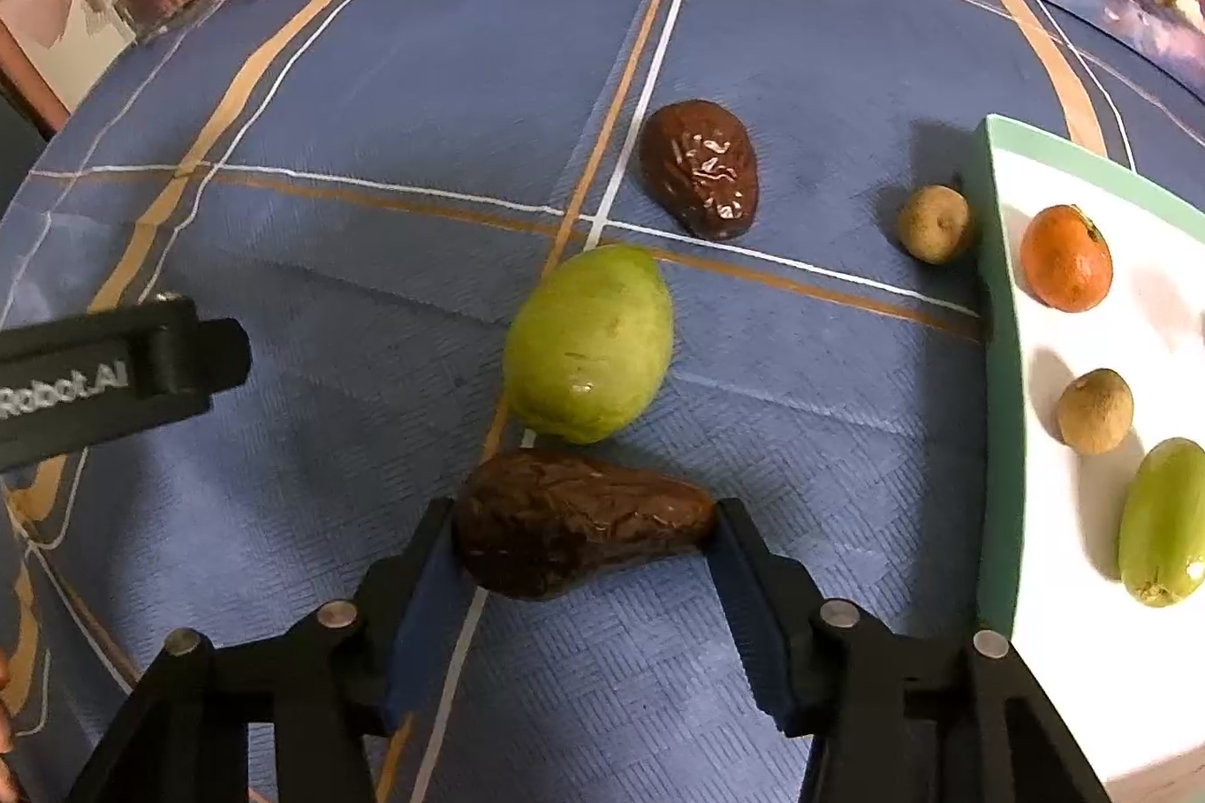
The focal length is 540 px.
1. I'd like to know the width of the large wrinkled brown date near [541, 519]. Measure in mm. Format: JSON
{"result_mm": 27}
2. Guess how far the large wrinkled brown date near [541, 519] is from the lens. Measure in mm. Format: JSON
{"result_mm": 105}
3. Okay, and how long is the large wrinkled brown date near [541, 519]? Measure in mm. Format: JSON
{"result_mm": 52}
